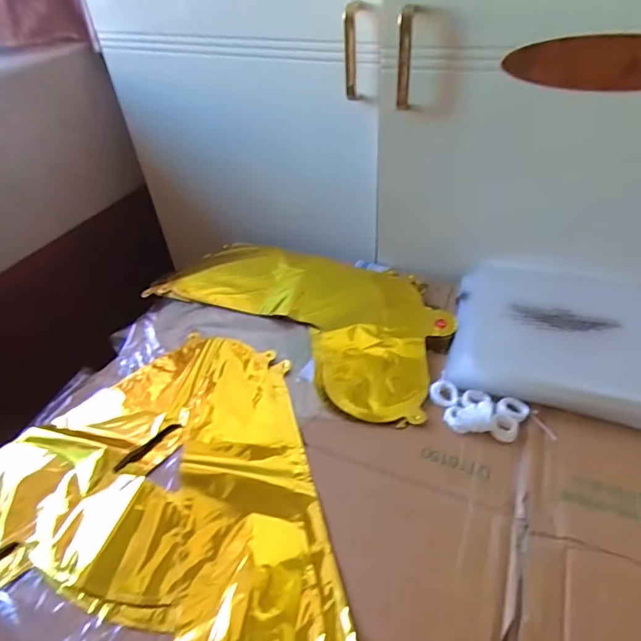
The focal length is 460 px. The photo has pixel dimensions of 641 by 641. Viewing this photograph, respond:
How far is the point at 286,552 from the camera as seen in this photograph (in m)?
0.381

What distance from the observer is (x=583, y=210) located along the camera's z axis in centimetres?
66.1

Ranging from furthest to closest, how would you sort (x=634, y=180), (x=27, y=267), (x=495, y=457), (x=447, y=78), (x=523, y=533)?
(x=27, y=267) → (x=634, y=180) → (x=447, y=78) → (x=495, y=457) → (x=523, y=533)

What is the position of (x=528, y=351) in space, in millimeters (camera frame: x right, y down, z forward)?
(231, 34, 508)

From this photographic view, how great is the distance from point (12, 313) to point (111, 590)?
2.277 feet

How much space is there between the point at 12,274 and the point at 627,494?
0.986m

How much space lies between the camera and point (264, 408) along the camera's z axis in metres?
0.494

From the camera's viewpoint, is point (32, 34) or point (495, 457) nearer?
point (495, 457)

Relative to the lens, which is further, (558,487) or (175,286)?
(175,286)

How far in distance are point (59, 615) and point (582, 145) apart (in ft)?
2.585

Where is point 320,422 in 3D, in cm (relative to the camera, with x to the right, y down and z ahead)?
(0.0, 10.6, 47.9)

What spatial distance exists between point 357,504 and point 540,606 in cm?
15.4

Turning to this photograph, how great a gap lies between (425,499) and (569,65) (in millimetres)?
459

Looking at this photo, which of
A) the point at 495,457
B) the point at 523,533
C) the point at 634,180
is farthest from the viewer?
the point at 634,180

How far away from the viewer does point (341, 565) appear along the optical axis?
1.212 ft

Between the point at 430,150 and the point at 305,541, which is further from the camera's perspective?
the point at 430,150

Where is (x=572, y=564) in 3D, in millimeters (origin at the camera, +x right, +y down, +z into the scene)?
(200, 193, 364)

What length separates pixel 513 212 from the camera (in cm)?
70.3

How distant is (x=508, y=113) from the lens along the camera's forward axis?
653 millimetres

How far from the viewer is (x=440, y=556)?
374mm

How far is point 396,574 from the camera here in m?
0.366

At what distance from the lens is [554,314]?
55.2 centimetres

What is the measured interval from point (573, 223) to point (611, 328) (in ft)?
0.700
